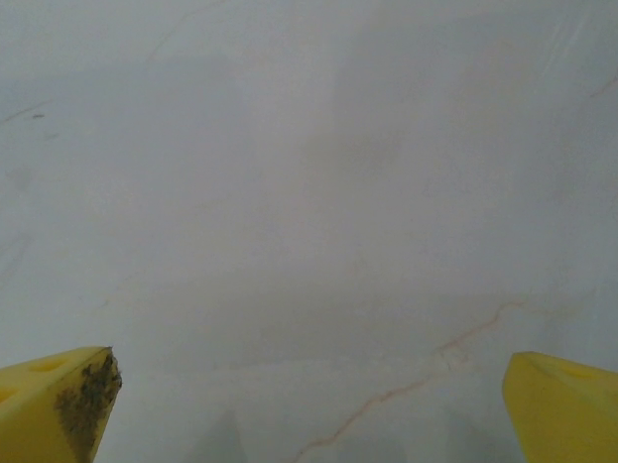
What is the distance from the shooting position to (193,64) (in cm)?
23.7

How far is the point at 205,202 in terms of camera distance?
18.0cm

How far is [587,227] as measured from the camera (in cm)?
15.3

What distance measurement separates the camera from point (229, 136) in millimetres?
201

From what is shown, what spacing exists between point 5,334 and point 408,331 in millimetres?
158

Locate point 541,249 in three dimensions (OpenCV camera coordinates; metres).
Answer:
(0.090, 0.007, 0.151)

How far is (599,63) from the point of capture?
0.200 m

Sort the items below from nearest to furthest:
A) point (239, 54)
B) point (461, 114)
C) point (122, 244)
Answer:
point (122, 244), point (461, 114), point (239, 54)

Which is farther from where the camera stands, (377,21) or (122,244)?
(377,21)

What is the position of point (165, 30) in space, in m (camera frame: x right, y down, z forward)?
(-0.098, -0.137, 0.262)

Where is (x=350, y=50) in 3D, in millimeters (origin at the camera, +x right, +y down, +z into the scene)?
(24, -107, 228)

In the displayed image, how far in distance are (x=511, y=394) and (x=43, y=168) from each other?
231 mm

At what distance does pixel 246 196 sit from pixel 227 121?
5.3cm

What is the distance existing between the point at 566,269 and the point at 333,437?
105 millimetres

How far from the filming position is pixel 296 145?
0.193 m

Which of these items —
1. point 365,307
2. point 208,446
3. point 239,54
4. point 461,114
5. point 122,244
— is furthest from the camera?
point 239,54

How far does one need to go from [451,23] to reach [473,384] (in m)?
0.206

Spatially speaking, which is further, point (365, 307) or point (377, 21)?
point (377, 21)

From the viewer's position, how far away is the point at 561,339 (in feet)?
0.435

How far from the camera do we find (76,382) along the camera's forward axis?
3.13 inches

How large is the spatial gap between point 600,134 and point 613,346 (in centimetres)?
10.0

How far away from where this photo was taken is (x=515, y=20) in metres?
0.227

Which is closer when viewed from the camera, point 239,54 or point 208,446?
point 208,446
